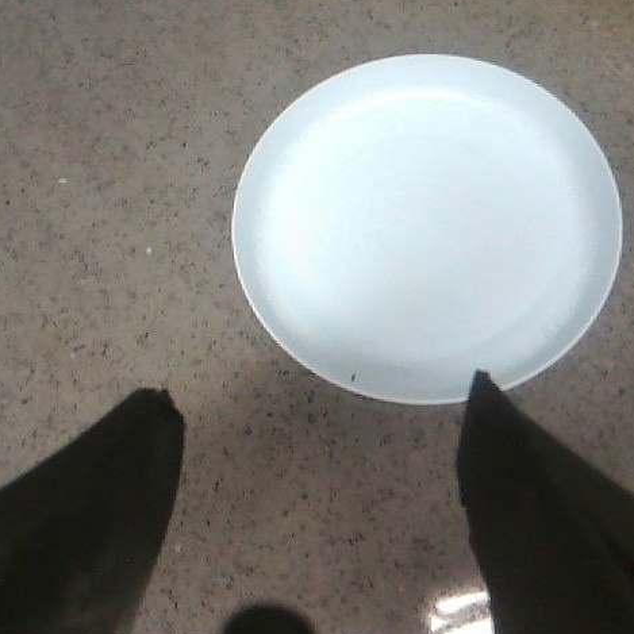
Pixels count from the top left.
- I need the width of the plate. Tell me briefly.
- 7.2 inches wide.
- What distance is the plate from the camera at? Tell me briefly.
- The depth is 13.2 inches.
